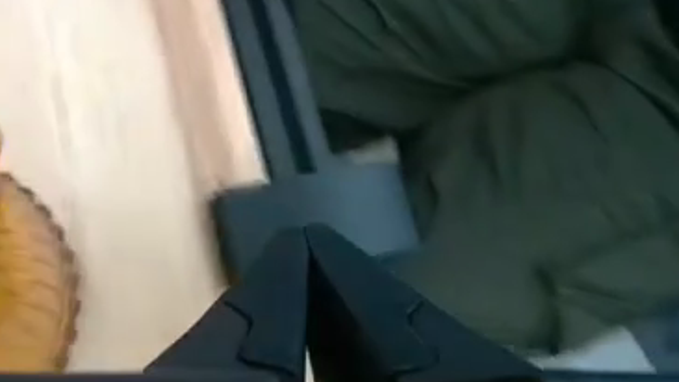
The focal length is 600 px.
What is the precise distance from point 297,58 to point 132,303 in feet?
0.302

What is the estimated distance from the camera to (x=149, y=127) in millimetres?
157

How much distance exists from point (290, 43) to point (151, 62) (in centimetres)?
4.7

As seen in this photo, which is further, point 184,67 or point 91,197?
point 184,67

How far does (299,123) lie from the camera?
0.178 m

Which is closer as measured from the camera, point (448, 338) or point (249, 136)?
point (448, 338)

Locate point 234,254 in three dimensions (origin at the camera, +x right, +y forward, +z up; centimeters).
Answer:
(-2.7, 15.2, -1.6)

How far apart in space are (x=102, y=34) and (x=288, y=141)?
60 millimetres

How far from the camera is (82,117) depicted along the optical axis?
0.486 ft

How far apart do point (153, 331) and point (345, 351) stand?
0.080 m

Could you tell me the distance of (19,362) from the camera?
10.6 cm

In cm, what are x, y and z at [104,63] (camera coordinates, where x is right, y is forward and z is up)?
(-6.4, 15.6, 3.5)

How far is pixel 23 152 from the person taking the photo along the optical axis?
13.8 centimetres

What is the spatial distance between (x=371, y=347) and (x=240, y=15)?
0.140 m

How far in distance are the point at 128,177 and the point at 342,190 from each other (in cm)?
6.0

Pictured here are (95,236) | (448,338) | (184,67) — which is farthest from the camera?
(184,67)

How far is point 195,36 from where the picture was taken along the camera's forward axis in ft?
0.567

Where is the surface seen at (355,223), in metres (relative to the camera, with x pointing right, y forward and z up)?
(0.004, 0.174, -0.009)

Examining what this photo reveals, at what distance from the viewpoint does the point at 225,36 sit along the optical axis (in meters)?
0.178

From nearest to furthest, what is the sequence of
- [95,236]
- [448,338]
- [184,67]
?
1. [448,338]
2. [95,236]
3. [184,67]

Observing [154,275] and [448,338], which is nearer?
[448,338]

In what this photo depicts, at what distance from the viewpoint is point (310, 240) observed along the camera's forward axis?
0.099 meters

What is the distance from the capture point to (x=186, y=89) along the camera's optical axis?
0.166 metres
